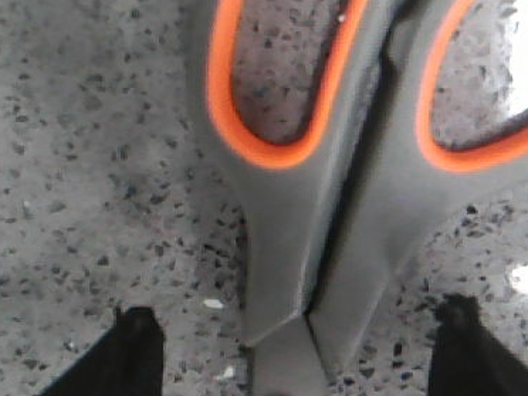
Lateral offset, tool tip to the whole scissors @ (308, 310)? Tell me briefly.
Something like 0.3 cm right.
What's the camera's distance to the whole scissors @ (308, 310)? Tell me briefly.
Estimated at 14.2 cm.
